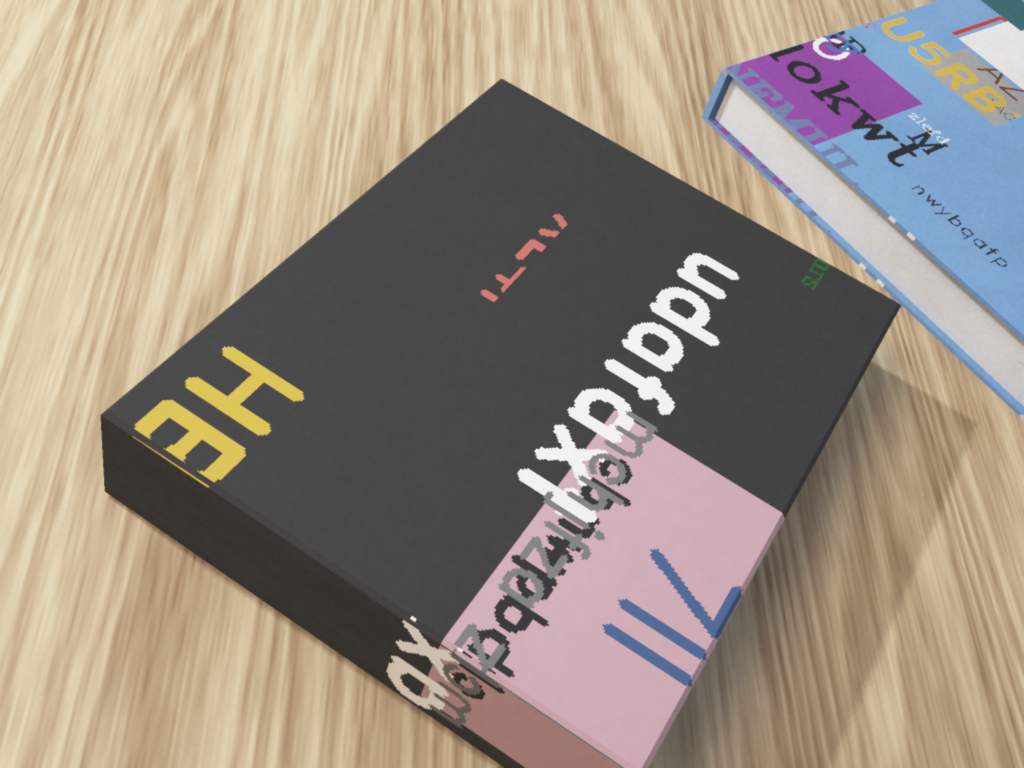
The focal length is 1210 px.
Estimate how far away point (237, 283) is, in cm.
22.6
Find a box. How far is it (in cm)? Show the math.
Location: (508, 430)
Opposite edges: (257, 283), (757, 566)
Size in pixels = √((757 - 257)² + (566 - 283)²) = 575 px
Physical size ≈ 9.2 cm
Depth = focal length · physical size / size in pixels = 1210 · 9.2 / 575 = 19.4 cm
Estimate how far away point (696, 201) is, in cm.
23.7
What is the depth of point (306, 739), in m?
0.17
